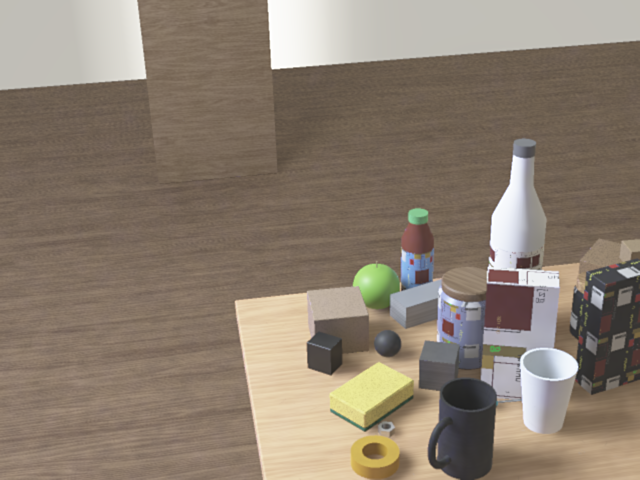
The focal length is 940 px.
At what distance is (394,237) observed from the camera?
370.6 cm

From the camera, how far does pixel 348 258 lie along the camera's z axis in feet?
11.691

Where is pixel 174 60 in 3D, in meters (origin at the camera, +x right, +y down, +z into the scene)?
(-0.619, -0.763, 3.993)

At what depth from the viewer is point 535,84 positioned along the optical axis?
5.338 m

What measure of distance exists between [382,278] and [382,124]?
11.340 ft

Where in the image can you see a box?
[516,323]

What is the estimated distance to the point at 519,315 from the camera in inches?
47.54

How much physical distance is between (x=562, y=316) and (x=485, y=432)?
0.405 metres

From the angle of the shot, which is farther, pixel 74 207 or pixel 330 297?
pixel 74 207

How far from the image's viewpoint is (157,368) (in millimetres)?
2956

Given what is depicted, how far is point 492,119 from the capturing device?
485.4 cm

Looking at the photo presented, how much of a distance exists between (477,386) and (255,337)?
40.5 centimetres

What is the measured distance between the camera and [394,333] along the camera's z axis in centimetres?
135.5

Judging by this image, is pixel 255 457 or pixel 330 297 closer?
pixel 330 297

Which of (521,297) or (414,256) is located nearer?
(521,297)

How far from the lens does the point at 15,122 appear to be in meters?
5.027

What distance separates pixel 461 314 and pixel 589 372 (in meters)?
0.187

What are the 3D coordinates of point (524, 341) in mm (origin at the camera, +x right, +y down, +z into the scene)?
(266, 132, 1224)
